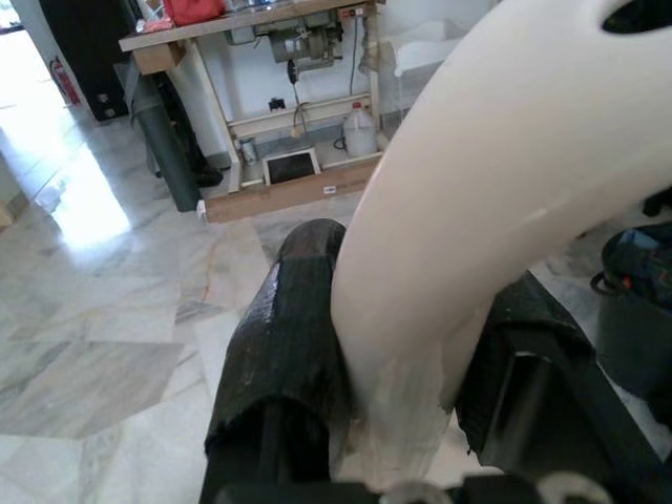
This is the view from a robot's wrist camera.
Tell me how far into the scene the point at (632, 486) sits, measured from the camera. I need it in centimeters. About 9.0 cm.
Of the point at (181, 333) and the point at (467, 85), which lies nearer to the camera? The point at (467, 85).
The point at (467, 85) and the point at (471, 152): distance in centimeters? About 1.2 cm.
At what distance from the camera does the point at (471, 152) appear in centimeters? About 6.7 cm.
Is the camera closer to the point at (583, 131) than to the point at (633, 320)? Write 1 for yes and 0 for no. 1
